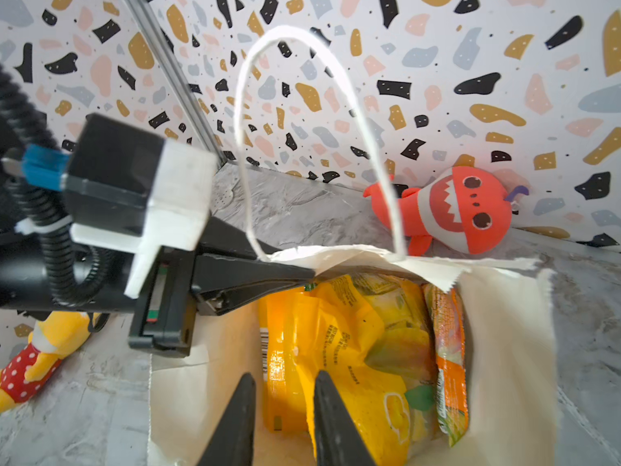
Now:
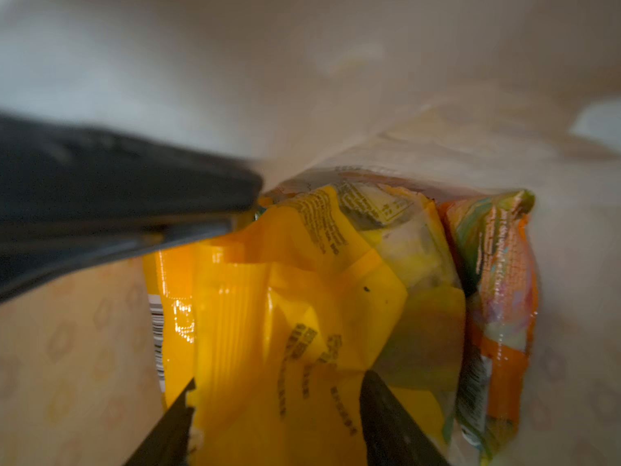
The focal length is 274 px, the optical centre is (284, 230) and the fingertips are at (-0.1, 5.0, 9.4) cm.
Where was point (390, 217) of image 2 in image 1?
[379, 289]
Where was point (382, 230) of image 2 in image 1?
[374, 295]
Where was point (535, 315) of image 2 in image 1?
[464, 344]
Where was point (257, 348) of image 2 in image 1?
[309, 335]
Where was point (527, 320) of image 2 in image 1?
[460, 346]
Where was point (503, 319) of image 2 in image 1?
[444, 344]
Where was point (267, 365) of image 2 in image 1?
[318, 342]
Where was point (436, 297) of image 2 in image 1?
[408, 332]
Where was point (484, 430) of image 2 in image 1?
[446, 416]
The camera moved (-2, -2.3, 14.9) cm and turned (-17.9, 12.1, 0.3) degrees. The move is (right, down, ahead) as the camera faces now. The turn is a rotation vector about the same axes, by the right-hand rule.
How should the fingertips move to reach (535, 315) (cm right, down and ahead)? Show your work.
Same point in image 1: (464, 344)
Lens distortion: small
With the camera's turn undone = (464, 344) rotated by (17.9, -12.1, -0.3) degrees = (381, 245)
Shift in x = 381 - 535 = -154 px
Pixels from centre = 381 - 284 = 97 px
Depth = (focal length * move right - pixels from centre * move ahead) / shift = (274 * (-2) - 97 * 14.9) / (-154) = (-548 - 1445.3) / (-154) = -1993.3 / (-154) = 12.9 cm
Right of the camera ~ 11.8 cm
Down from the camera ~ 3.8 cm
From the fingertips = (right, down, depth) - fingertips = (11.8, 3.8, 12.9) - (-0.1, 5.0, 9.4) = (11.9, -1.2, 3.5) cm
Between the fingers? no
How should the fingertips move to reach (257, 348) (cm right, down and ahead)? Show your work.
Same point in image 1: (309, 335)
Lens distortion: small, but non-square pixels can throw off triangulation
Estimated depth ~ 7.6 cm
Right of the camera ~ -0.7 cm
Down from the camera ~ 3.1 cm
From the fingertips = (right, down, depth) - fingertips = (-0.7, 3.1, 7.6) - (-0.1, 5.0, 9.4) = (-0.6, -1.9, -1.8) cm
Between the fingers? no
